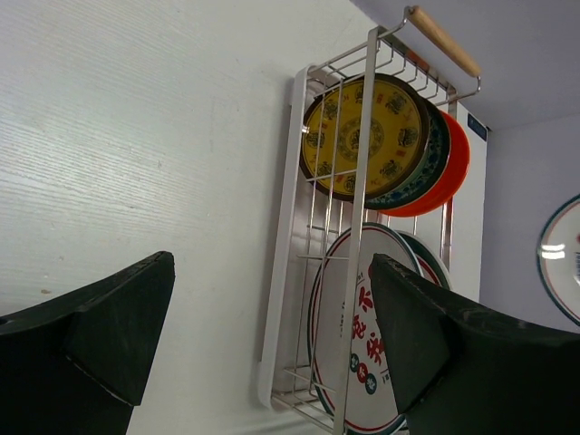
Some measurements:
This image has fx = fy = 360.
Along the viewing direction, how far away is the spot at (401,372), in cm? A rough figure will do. That's 11 cm.
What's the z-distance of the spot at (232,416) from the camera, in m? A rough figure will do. Its depth is about 0.40 m.
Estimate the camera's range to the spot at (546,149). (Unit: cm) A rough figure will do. 82 cm from the camera.
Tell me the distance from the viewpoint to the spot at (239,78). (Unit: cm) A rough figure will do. Around 43 cm.
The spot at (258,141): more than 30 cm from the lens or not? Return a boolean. True
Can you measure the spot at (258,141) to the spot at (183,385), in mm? I'd say 289 mm.
